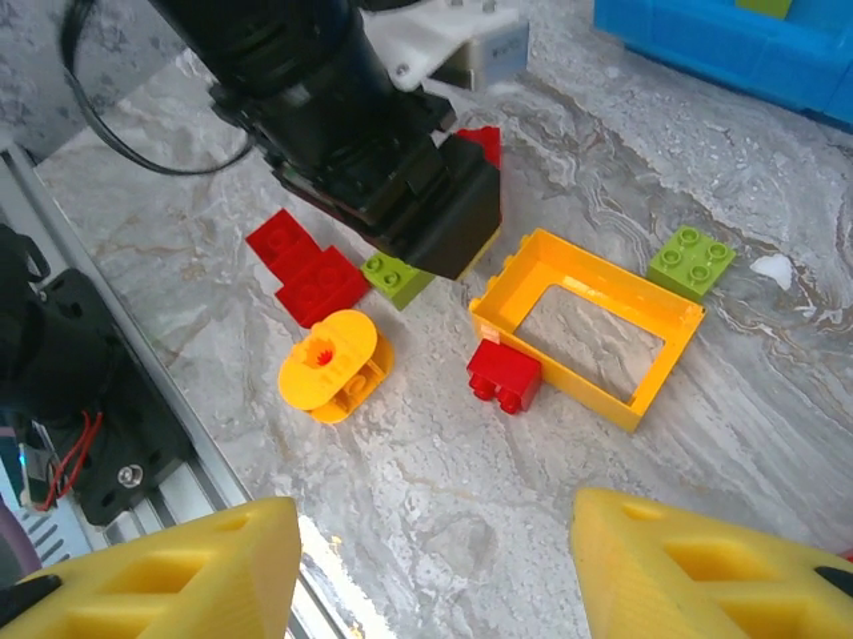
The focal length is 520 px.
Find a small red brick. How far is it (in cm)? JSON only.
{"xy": [504, 377], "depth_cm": 25.6}
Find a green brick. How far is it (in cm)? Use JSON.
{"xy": [400, 276], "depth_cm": 30.9}
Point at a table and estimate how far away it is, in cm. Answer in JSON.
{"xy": [440, 466], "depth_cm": 27.5}
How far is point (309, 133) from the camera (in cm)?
19.6
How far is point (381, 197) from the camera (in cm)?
20.0
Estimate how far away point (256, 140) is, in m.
0.235
